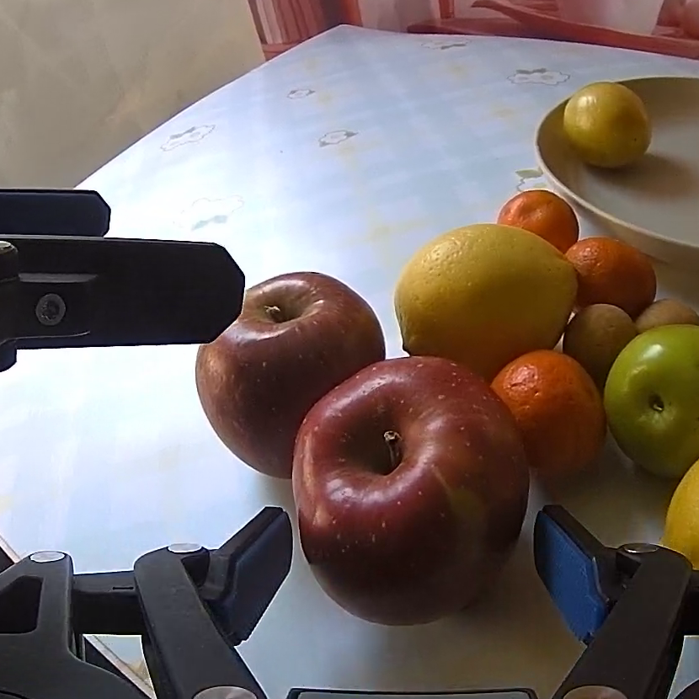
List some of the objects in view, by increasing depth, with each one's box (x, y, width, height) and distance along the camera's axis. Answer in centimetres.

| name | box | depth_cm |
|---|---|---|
| red apple | [292, 357, 238, 268] | 11.9 |
| red apple | [196, 272, 189, 206] | 18.1 |
| yellow lemon | [395, 223, 183, 159] | 19.3 |
| brown kiwi | [563, 304, 75, 88] | 20.0 |
| yellow lemon | [563, 82, 89, 86] | 28.7 |

